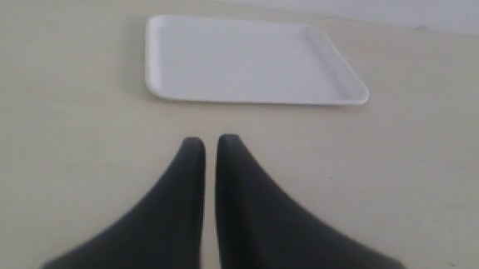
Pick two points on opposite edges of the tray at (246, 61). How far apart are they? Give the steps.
Real size ≈ 26.3 cm
Opposite edges: (145, 56), (349, 65)
Size in the image = √((349 - 145)² + (65 - 56)²) = 204 px
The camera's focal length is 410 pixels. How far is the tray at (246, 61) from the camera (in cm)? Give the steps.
Distance = focal length · real size / size in the image = 410 · 26.3 / 204 = 52.9 cm
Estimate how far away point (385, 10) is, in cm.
66.9
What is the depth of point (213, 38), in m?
0.563
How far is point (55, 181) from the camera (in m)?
0.328
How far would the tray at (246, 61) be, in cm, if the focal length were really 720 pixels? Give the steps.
Distance = focal length · real size / size in the image = 720 · 26.3 / 204 = 92.8 cm
